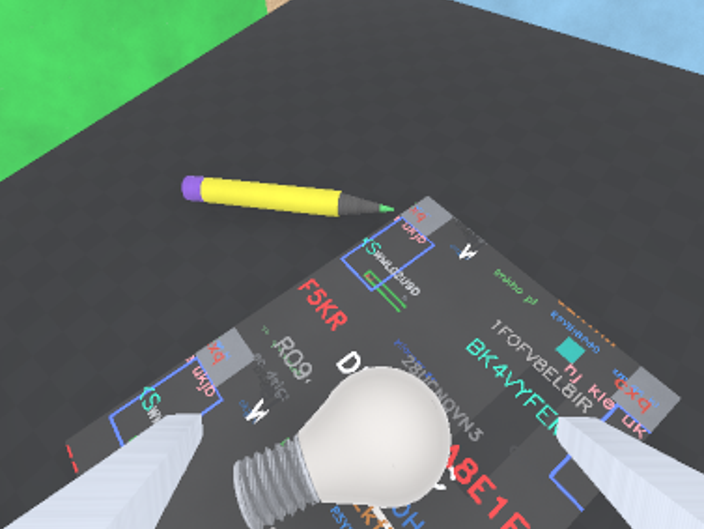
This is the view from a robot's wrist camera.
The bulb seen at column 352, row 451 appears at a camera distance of 12.4cm.
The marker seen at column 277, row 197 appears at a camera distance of 25.6cm.
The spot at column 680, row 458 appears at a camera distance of 18.2cm.
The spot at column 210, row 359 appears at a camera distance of 18.9cm.
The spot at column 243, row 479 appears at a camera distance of 12.8cm.
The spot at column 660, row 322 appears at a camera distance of 21.9cm.
